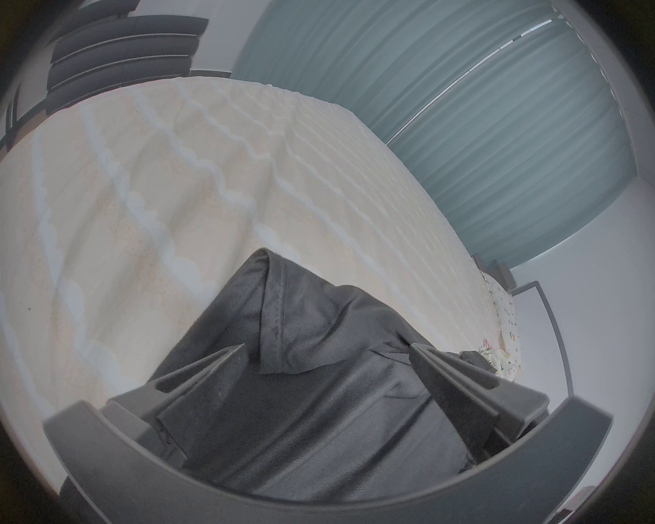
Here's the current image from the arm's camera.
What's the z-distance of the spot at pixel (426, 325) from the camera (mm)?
249 mm
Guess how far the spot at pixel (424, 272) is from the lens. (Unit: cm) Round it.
33 cm
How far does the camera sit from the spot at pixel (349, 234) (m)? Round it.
0.23 m
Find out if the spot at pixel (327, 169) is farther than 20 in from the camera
No
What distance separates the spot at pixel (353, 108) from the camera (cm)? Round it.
107 cm
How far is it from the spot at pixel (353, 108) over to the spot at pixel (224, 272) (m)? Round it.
1.53 m
